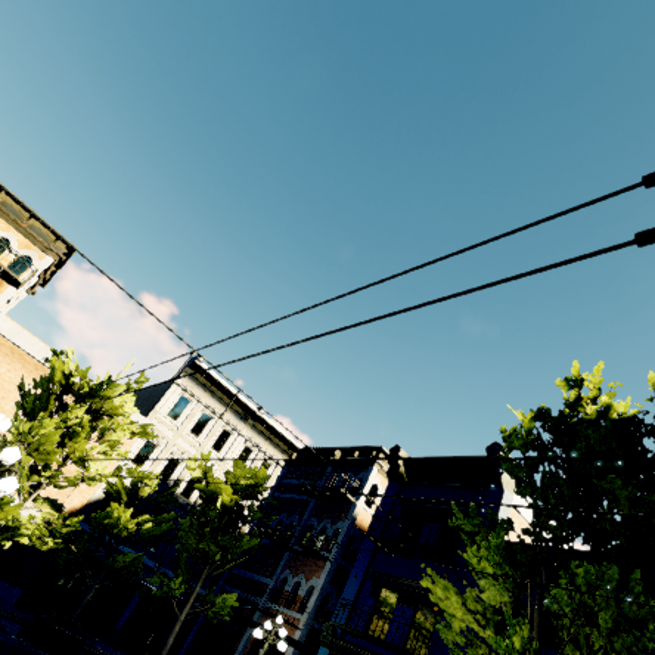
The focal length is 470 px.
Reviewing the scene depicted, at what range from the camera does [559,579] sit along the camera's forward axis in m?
9.45

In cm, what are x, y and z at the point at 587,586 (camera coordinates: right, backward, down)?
(463, -771, 461)

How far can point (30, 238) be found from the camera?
21.3 metres

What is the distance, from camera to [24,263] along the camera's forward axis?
1978 cm

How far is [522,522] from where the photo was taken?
54.0ft

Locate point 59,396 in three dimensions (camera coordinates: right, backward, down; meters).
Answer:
(-8.71, -16.30, 2.36)

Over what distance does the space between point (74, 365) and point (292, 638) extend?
12.8 meters

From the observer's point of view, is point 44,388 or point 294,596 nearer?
point 44,388

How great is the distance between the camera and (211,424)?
2824 cm

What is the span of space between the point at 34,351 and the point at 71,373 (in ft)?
26.9

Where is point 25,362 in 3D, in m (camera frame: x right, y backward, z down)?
(-13.36, -22.40, 1.70)

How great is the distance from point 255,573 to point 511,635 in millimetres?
17070

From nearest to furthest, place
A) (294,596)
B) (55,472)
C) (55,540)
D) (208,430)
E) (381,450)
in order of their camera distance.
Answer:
1. (55,540)
2. (55,472)
3. (294,596)
4. (381,450)
5. (208,430)

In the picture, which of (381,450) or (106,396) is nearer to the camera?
(106,396)

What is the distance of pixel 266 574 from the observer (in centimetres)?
2144

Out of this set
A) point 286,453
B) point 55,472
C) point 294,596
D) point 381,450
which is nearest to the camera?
point 55,472

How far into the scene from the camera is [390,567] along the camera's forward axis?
16.7 meters

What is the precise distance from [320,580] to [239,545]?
13.3 ft

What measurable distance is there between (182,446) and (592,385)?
2200 centimetres

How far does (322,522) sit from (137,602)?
10.6 metres

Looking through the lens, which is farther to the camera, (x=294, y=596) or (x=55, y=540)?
(x=294, y=596)

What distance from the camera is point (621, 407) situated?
32.6ft

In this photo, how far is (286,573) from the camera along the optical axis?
20511mm
